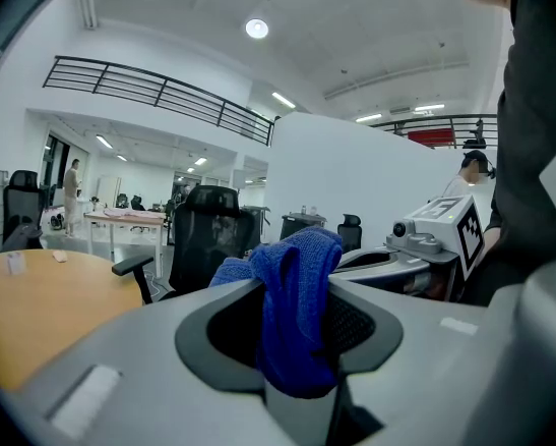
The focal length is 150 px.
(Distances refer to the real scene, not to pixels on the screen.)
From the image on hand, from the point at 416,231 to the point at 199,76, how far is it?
4.718m

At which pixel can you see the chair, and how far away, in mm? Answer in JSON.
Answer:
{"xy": [203, 239], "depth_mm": 891}

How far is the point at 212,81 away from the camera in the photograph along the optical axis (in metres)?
2.761

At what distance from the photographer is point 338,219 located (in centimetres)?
243.9

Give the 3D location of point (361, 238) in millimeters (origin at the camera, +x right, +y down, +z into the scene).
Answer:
(1250, 259, 2133)

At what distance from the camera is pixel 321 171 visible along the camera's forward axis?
2706mm

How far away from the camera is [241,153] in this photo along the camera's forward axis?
355.2 centimetres

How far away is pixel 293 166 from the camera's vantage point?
3281 mm

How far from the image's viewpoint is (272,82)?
11.607 feet

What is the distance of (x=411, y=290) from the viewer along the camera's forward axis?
104 mm

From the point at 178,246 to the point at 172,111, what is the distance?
3357mm

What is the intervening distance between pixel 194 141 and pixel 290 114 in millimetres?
2498

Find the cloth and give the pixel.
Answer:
[293,291]

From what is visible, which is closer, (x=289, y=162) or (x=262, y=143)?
(x=289, y=162)

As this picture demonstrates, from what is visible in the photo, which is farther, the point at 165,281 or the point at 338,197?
the point at 338,197

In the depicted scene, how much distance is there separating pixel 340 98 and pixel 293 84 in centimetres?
207.7

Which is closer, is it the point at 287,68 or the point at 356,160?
the point at 356,160

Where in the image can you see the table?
[29, 295]

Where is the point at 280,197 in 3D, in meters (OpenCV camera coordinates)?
(0.045, -0.609, 3.547)

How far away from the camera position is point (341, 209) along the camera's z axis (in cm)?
241.6
